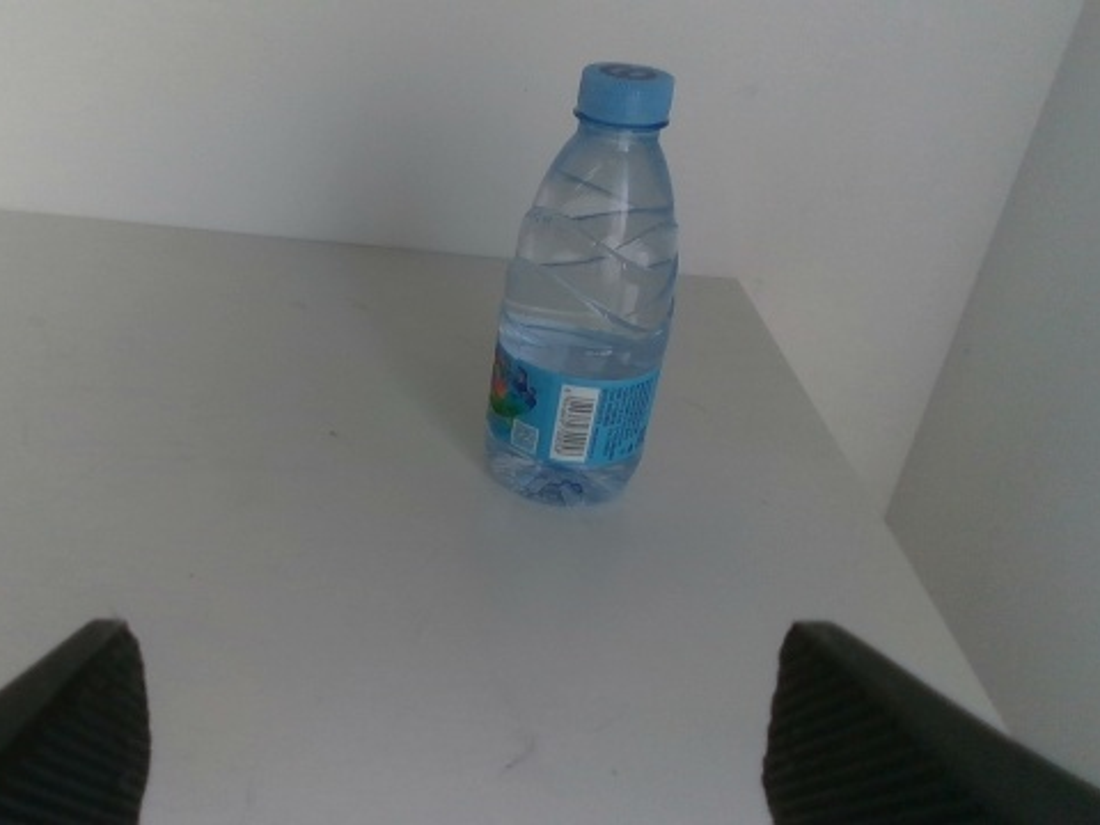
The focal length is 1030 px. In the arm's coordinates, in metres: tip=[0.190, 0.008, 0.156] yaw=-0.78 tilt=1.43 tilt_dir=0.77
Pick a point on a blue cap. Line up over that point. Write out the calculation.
Blue cap: pixel (626, 92)
Spot straight below the gripper: below the picture
Offset right in the picture ≈ 0.063 m
Offset up in the picture ≈ 0.266 m
Picture right, in the arm's axes = (cos(yaw), sin(yaw)) = (cos(-0.78), sin(-0.78)) = (0.711, -0.703)
Picture up, in the arm's axes = (-sin(yaw), cos(yaw)) = (0.703, 0.711)
Move = offset right · picture right + offset up · picture up = 0.063 · (0.711, -0.703) + 0.266 · (0.703, 0.711) = (0.232, 0.145) m
New position = tip + move = (0.190, 0.008) + (0.232, 0.145) = (0.422, 0.153) m
Distance to move = √(0.232² + 0.145²) = 0.274 m
Lined up before the move (within 0.02 m)? 0.274 ≥ 0.02, so no
